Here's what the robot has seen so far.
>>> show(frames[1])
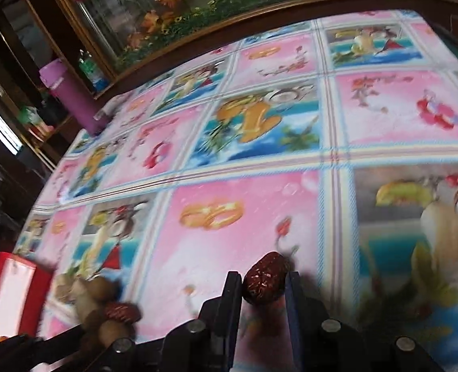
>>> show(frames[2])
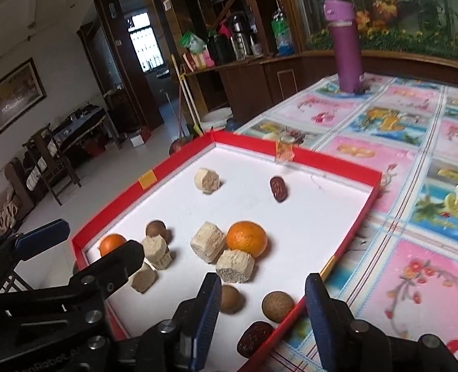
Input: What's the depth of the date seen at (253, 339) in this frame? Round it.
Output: around 13 cm
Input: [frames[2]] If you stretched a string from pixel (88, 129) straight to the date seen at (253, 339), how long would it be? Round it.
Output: around 376 cm
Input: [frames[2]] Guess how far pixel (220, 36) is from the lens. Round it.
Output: around 152 cm
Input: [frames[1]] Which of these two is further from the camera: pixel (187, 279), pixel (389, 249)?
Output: pixel (187, 279)
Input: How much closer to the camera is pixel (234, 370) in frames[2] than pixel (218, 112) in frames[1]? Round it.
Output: 15 cm
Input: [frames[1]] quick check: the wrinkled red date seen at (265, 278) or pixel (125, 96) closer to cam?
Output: the wrinkled red date seen at (265, 278)
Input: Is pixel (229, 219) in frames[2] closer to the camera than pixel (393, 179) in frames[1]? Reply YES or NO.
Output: NO
